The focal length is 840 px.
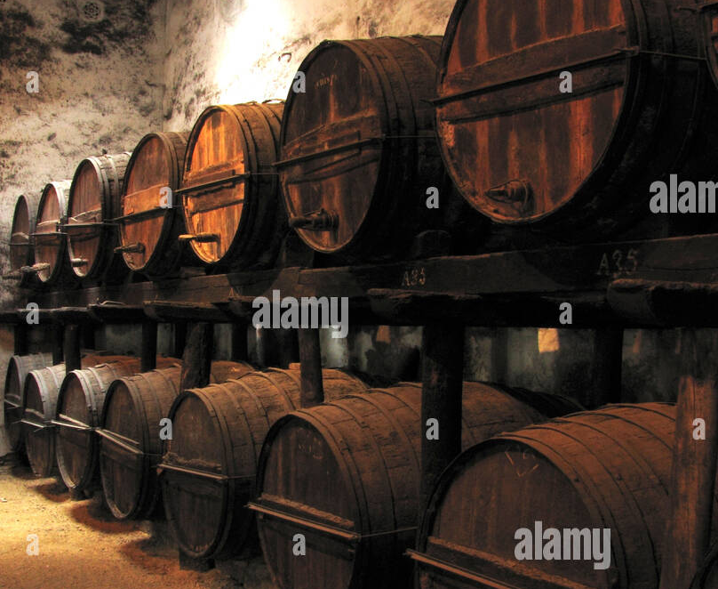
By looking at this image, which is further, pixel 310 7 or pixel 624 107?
pixel 310 7

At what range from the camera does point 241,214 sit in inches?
160

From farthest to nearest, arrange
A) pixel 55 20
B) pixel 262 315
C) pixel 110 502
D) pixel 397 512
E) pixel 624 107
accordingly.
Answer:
pixel 55 20 → pixel 110 502 → pixel 262 315 → pixel 397 512 → pixel 624 107

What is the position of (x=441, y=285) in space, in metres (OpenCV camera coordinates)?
(0.29, -0.03, 3.01)

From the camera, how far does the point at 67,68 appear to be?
894cm

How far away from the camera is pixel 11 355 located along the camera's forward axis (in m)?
8.73

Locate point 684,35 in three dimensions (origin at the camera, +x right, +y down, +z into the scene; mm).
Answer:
(815, -647, 2235)

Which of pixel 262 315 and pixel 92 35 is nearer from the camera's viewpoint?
pixel 262 315

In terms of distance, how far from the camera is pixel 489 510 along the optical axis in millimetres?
2586

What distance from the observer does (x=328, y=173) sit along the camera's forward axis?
3.37 meters

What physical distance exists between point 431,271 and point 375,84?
70 centimetres

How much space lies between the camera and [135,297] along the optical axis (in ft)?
18.2

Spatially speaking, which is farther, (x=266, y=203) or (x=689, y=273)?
(x=266, y=203)

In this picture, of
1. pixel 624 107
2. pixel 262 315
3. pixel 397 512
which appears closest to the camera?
pixel 624 107

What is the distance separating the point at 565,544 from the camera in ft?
7.59

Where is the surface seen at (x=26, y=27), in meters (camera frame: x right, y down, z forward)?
(-3.48, -2.79, 8.81)

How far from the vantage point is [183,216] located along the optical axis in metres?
4.65

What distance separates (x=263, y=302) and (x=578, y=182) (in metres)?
1.97

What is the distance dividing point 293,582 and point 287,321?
117cm

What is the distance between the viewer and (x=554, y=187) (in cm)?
241

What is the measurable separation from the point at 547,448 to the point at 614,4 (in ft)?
3.86

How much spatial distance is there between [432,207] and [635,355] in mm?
1040

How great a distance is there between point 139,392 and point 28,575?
1232 millimetres
